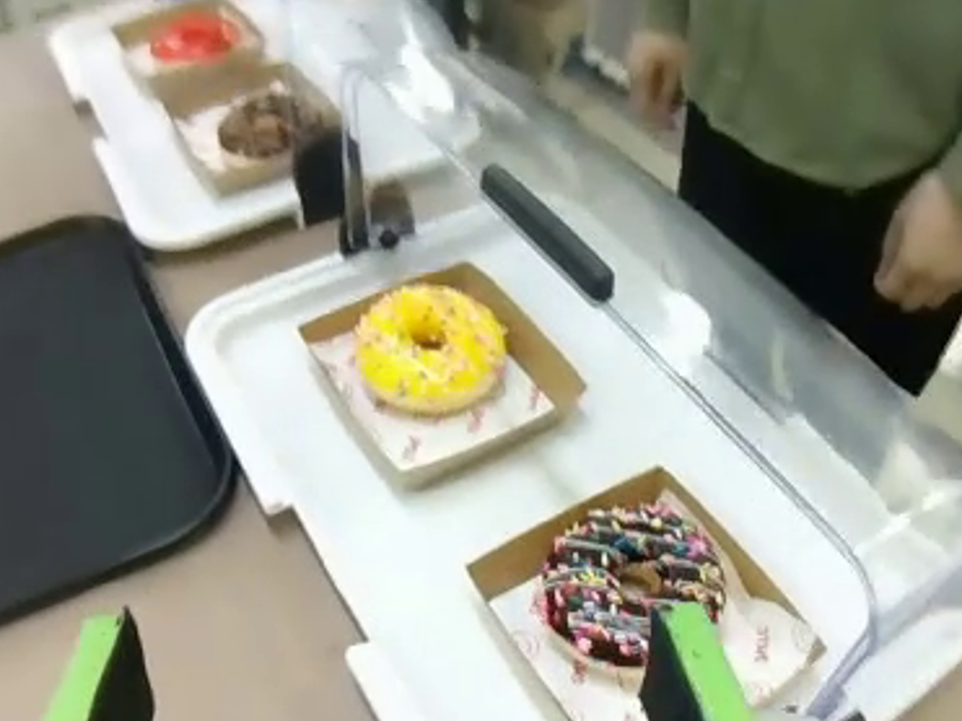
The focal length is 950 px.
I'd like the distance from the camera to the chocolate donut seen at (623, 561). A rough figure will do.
Somewhere near 46 centimetres.

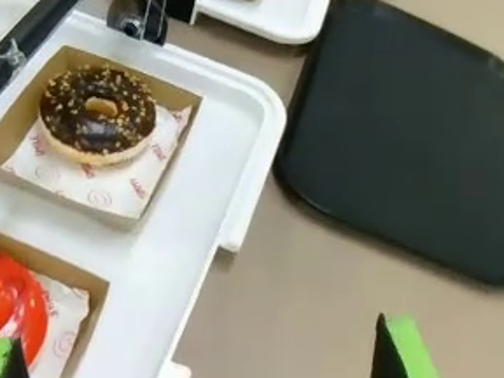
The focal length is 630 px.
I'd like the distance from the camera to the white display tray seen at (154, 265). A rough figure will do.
Somewhere near 45 centimetres.

